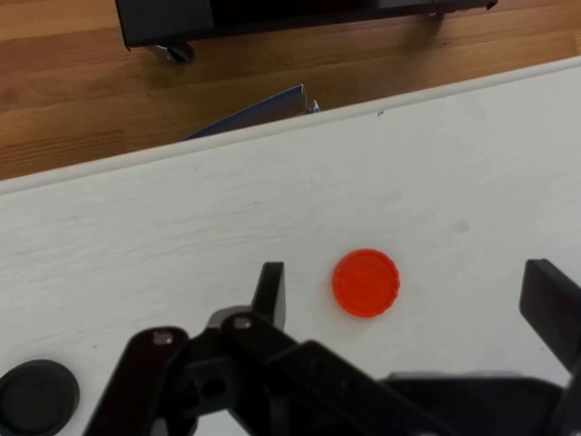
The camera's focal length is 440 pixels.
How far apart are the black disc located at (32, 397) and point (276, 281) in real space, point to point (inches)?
Just about 4.8 in.
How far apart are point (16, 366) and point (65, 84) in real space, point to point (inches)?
Just about 29.0 in.
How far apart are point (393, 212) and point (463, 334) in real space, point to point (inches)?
Just about 2.8 in.
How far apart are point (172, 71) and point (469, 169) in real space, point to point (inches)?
Just about 28.4 in.
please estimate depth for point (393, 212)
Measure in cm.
Maybe 21.2 cm.
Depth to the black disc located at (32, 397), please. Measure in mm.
I'd estimate 188 mm.
